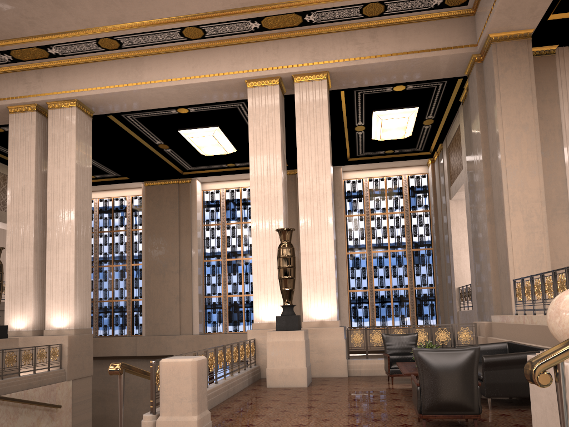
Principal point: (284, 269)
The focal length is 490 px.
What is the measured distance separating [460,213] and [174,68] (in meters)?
8.84

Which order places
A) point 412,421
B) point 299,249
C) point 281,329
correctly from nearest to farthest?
point 412,421
point 281,329
point 299,249

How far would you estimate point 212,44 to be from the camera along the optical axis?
35.1ft

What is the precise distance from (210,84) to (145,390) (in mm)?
11459

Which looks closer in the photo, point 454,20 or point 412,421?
point 412,421

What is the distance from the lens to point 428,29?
9979mm

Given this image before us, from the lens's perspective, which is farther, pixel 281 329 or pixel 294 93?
pixel 294 93

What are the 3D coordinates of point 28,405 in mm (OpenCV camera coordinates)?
(-4809, 2546, 9181)

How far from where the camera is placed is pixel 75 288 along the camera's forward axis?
431 inches

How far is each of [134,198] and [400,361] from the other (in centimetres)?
1358

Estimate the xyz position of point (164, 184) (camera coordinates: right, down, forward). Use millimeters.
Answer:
(-4423, -3139, 17998)

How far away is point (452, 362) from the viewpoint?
4.80 meters

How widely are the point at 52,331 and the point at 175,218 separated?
25.4 feet

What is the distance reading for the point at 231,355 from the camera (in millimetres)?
8066

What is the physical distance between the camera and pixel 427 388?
4855 mm

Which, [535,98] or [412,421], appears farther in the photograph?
[535,98]

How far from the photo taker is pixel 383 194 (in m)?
17.3

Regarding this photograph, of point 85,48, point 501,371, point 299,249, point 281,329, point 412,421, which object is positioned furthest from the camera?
point 299,249

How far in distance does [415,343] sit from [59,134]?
9.12m

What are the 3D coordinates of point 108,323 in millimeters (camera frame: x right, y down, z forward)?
(-6663, 2029, 18547)

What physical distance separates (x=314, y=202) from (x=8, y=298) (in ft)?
23.9

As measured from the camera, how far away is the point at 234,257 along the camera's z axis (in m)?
18.0

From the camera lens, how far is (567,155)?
9526mm
